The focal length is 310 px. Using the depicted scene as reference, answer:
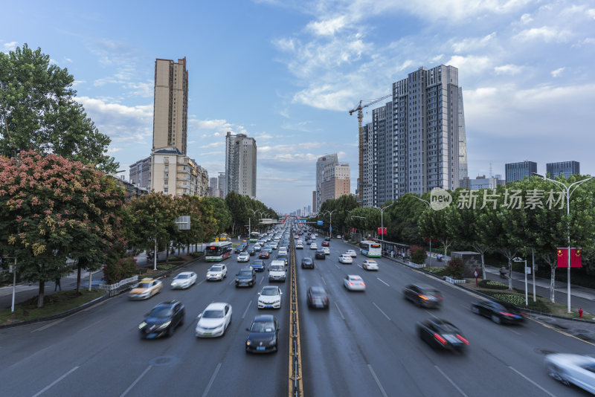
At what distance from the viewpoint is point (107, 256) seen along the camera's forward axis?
2820 cm

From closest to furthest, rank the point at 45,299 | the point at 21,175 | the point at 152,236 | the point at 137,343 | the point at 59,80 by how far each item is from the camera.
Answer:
the point at 137,343 → the point at 21,175 → the point at 45,299 → the point at 59,80 → the point at 152,236

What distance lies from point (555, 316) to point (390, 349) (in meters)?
16.6

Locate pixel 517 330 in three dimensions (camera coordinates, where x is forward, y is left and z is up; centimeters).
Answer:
(1988, -1427, -857)

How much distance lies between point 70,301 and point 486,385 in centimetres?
2973

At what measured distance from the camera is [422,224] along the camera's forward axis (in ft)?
155

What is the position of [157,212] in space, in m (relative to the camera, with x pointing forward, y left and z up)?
(39.69, 18.17, -1.88)

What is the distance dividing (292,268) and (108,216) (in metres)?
23.3

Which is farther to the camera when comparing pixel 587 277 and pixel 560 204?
pixel 587 277

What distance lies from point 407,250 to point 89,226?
5501cm

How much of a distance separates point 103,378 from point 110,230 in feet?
48.7

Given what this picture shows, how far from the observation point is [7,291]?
30562mm

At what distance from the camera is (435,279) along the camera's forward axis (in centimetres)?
3828

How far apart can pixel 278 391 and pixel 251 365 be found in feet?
8.60

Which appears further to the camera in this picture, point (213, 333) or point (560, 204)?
point (560, 204)

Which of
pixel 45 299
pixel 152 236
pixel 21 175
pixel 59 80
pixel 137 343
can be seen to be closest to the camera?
pixel 137 343

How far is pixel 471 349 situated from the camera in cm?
1633

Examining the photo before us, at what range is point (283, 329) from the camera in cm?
1856

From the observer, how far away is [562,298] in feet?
95.7

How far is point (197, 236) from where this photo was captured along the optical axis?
48125mm

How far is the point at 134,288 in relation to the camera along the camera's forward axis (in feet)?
91.0

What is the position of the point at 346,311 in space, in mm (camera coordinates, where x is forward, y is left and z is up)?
(22812, -3630, -8396)

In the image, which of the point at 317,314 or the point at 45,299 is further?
the point at 45,299
